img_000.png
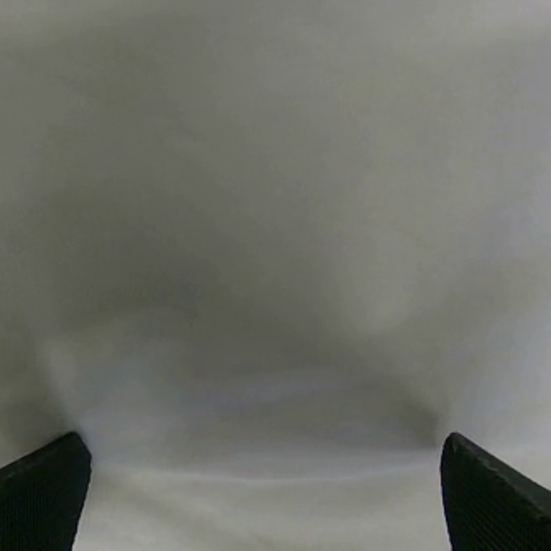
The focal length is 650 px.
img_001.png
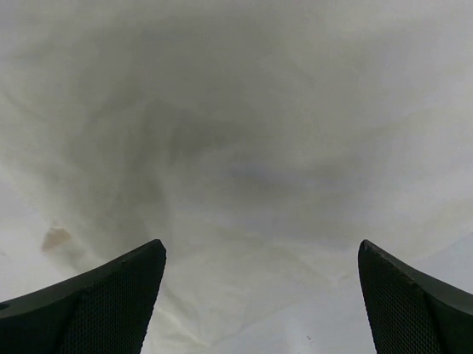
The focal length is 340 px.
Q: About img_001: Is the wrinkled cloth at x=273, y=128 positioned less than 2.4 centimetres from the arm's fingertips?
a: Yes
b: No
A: b
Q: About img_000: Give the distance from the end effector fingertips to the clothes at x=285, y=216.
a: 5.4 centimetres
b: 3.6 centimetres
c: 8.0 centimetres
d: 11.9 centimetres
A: a
